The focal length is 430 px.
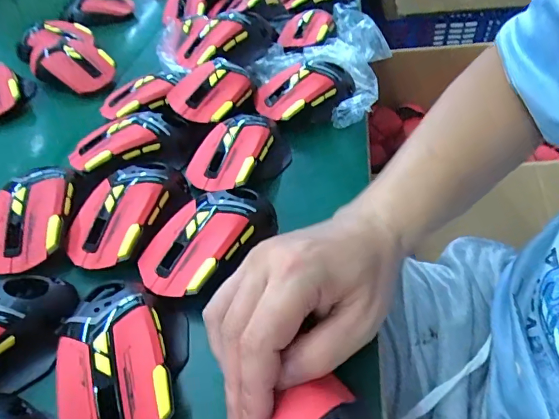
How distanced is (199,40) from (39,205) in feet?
0.86

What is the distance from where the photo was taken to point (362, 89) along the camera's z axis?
0.48m

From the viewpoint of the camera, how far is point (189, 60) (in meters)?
0.48

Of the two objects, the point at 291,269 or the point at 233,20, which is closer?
the point at 291,269

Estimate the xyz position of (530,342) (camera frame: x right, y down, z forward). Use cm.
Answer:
(18.5, 9.8, 31.7)

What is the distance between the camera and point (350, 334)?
231 mm

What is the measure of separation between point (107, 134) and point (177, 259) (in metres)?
0.17

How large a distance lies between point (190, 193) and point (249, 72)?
0.18m

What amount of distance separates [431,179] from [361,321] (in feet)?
0.43

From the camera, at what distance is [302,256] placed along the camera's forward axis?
0.23m

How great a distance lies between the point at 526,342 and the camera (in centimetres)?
31.8

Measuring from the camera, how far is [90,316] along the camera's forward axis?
10.22 inches

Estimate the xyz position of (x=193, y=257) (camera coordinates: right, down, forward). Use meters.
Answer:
(-0.060, 0.034, 0.301)

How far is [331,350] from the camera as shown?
22.7 cm

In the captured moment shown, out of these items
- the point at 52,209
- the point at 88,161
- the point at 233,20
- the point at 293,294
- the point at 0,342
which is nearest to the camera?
the point at 293,294

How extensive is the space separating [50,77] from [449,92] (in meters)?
0.47

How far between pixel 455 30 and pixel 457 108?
111.5 centimetres

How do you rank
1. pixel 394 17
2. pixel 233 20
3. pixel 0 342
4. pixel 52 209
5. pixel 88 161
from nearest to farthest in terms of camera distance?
1. pixel 0 342
2. pixel 52 209
3. pixel 88 161
4. pixel 233 20
5. pixel 394 17

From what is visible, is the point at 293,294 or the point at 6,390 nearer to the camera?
the point at 293,294

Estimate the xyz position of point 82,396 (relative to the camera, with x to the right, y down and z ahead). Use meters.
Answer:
(-0.109, 0.103, 0.237)

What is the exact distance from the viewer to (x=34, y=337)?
0.27 meters

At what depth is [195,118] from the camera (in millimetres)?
417

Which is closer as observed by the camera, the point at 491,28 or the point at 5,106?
the point at 5,106
